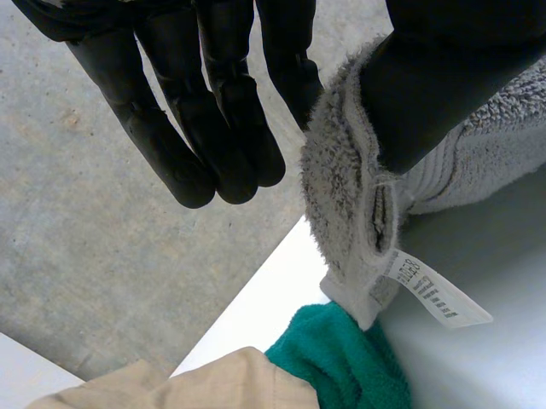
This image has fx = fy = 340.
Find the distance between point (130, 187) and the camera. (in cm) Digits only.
57.6

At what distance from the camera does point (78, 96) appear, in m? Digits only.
0.538

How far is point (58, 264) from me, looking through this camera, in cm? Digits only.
55.0

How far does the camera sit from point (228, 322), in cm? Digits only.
60.6

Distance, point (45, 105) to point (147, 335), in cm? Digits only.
42.4

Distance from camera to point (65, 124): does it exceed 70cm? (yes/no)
No

